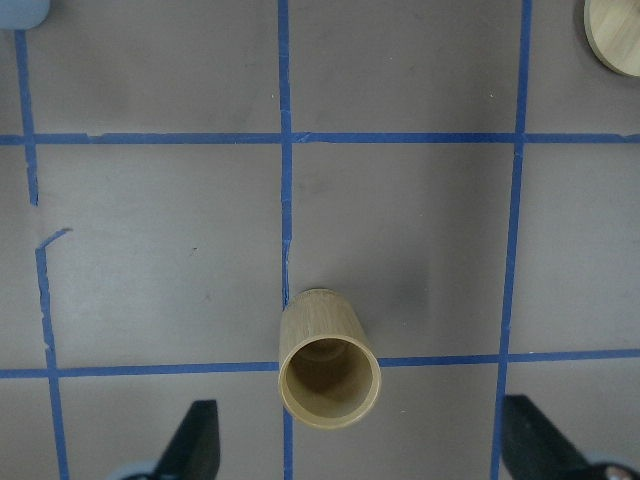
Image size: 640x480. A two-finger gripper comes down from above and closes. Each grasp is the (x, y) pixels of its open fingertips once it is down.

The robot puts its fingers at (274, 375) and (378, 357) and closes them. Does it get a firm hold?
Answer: Yes

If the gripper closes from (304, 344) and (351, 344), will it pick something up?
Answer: No

